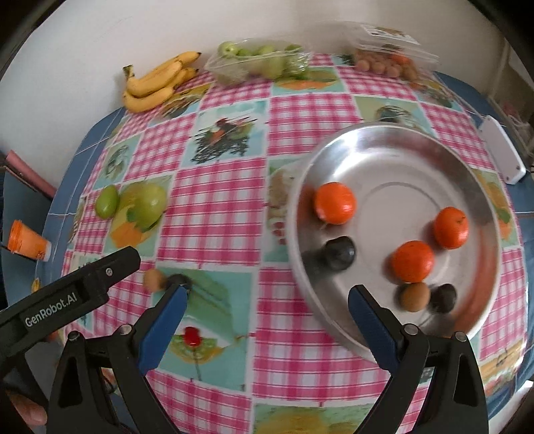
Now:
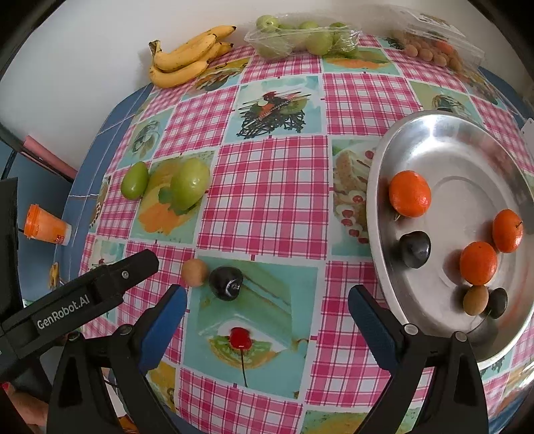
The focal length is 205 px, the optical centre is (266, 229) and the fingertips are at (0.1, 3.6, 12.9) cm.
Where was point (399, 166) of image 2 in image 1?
[328, 179]
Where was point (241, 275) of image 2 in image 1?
[190, 282]
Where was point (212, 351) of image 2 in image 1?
[170, 349]
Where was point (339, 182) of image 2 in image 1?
[273, 198]
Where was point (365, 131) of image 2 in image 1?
[301, 149]
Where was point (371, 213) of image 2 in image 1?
[289, 224]
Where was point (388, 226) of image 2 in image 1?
[314, 234]
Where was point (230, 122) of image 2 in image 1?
[187, 148]
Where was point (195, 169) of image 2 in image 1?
[155, 192]
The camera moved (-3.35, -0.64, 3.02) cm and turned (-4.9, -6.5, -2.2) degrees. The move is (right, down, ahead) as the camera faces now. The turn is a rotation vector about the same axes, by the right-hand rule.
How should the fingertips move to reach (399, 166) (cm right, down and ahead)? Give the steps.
Same point in image 1: (328, 179)
Lens distortion: too large to triangulate
Depth by eye ≈ 14.6 cm
Right of the camera ≈ 11.7 cm
Down from the camera ≈ -5.5 cm
Offset = (right, down, depth) - fingertips = (11.7, -5.5, 14.6) - (0.1, 3.6, 12.9) = (11.6, -9.1, 1.7) cm
Between the fingers? no
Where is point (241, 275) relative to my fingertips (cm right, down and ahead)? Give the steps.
Same point in image 1: (190, 282)
Lens distortion: too large to triangulate
Depth by eye ≈ 16.1 cm
Right of the camera = (x - centre x) * depth / focal length = (241 - 266) * 16.1 / 205 = -2.0 cm
Down from the camera = (y - centre y) * depth / focal length = (275 - 229) * 16.1 / 205 = 3.6 cm
Offset = (right, down, depth) - fingertips = (-2.0, 3.6, 16.1) - (0.1, 3.6, 12.9) = (-2.1, 0.0, 3.2) cm
Between the fingers? no
